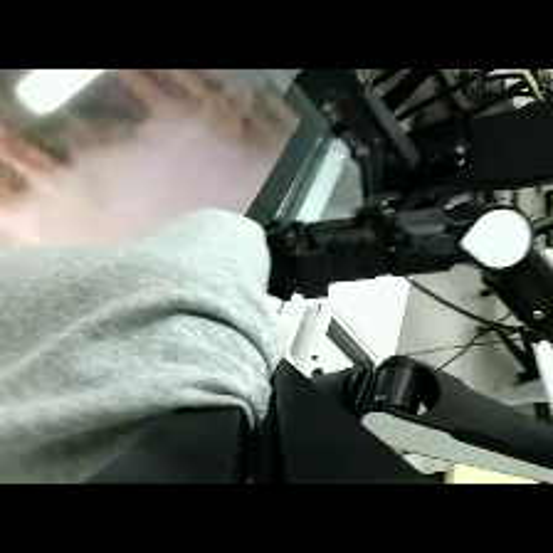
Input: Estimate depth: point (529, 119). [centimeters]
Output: 165 centimeters
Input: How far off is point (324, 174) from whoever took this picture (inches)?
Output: 38 inches
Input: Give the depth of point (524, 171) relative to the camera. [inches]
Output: 60 inches
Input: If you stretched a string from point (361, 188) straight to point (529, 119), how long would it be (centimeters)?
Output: 87 centimeters
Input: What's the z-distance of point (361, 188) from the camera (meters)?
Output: 1.06 meters
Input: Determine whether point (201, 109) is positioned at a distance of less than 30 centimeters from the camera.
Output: no
